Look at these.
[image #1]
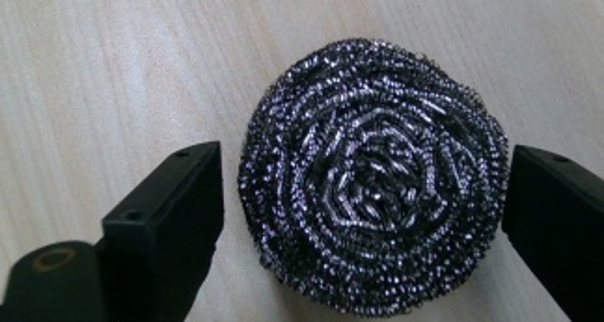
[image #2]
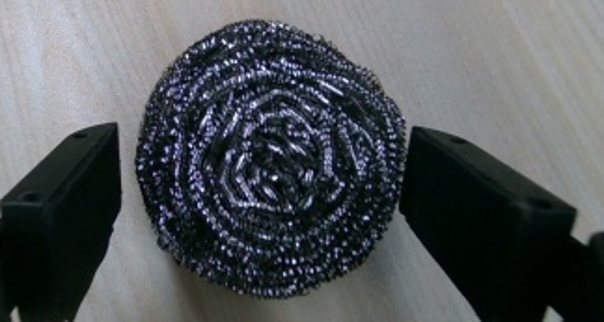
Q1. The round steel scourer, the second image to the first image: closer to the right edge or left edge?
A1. right edge

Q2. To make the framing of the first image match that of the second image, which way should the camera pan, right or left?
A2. right

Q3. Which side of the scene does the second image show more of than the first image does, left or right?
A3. right

